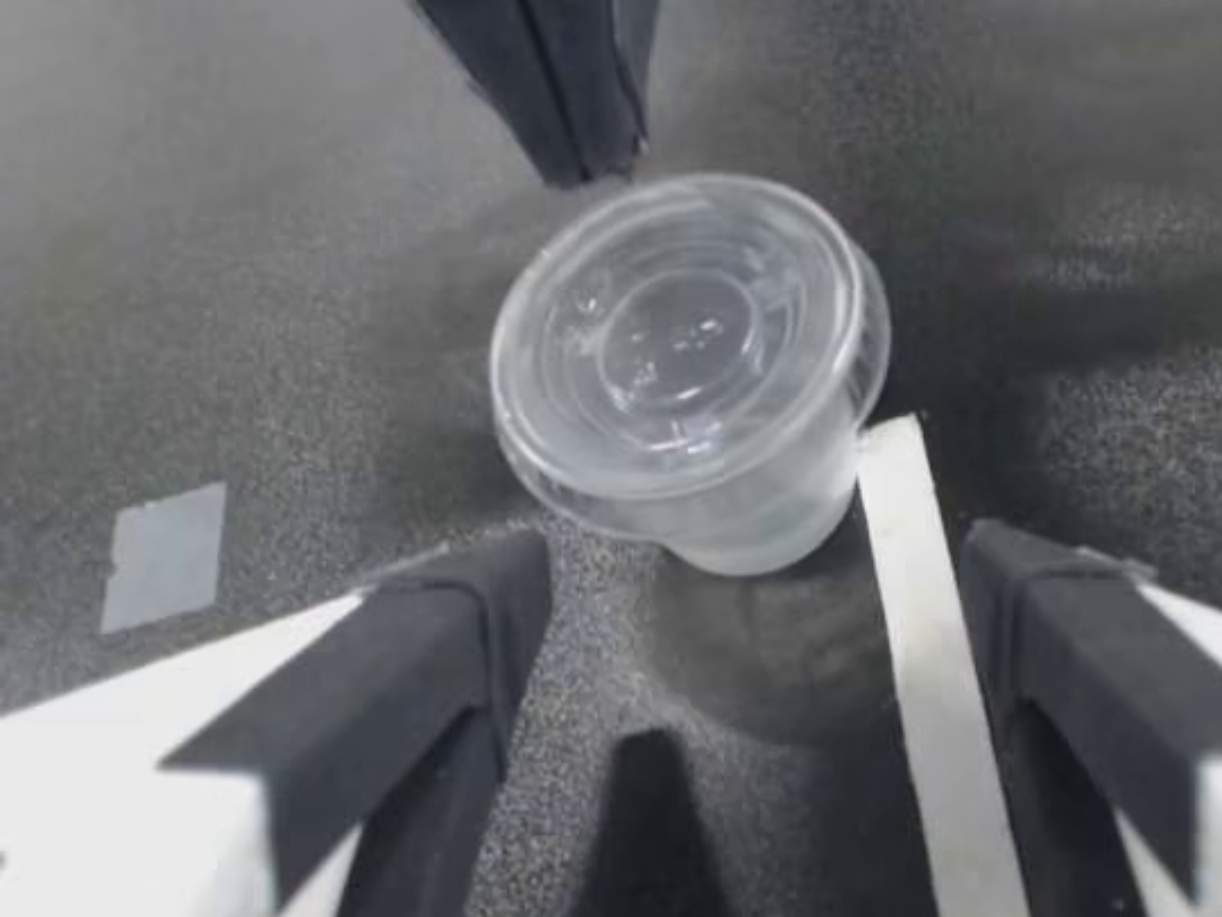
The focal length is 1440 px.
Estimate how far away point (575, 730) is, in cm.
17.2
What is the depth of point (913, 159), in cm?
20.2
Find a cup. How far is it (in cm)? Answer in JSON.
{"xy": [691, 361], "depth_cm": 14.7}
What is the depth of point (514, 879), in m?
0.165
